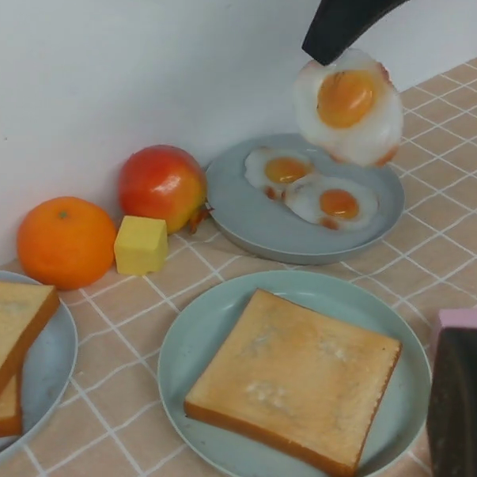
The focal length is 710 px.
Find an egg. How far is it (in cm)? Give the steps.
Location: (346, 98)
Edge pixels: (297, 123), (399, 99)
Size in pixels = √((399 − 297)² + (123 − 99)²) = 105 px
True size ≈ 7.1 cm
Distance from the camera = focal length × true size ÷ size in pixels = 710 × 7.1 ÷ 105 = 48.0 cm
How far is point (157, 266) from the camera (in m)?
0.602
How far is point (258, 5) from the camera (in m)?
0.642
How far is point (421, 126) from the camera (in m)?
0.842
